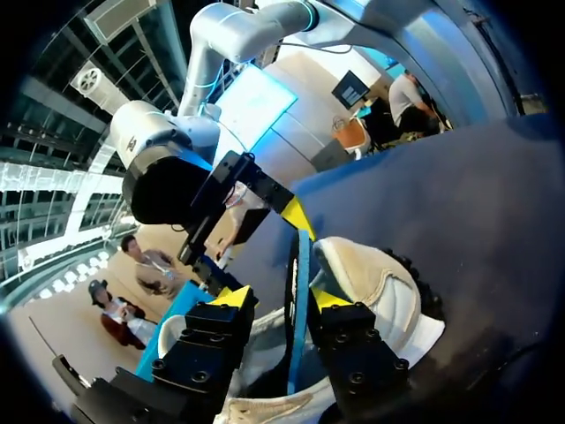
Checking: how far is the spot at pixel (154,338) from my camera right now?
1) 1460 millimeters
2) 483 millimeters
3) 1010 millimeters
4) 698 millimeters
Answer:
2
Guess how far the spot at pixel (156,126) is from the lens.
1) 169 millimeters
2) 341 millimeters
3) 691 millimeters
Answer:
1
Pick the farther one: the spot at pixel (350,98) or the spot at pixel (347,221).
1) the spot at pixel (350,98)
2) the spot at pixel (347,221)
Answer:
1
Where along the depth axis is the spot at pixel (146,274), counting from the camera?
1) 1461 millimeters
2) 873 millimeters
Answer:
1
